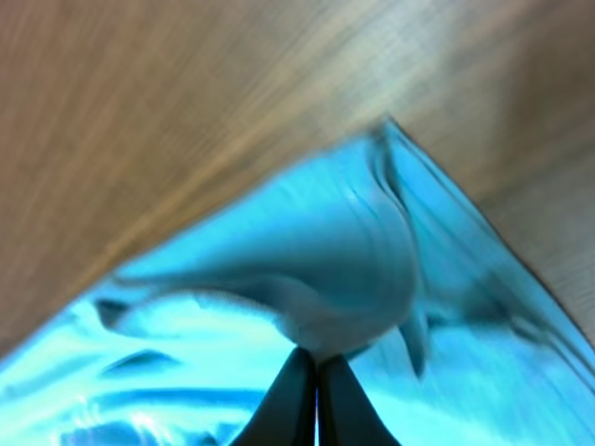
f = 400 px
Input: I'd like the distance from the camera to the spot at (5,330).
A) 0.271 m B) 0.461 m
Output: A)
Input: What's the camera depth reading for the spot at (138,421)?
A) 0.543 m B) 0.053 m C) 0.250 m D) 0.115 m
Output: C)
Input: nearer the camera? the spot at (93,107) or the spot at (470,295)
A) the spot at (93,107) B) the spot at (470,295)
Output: B)
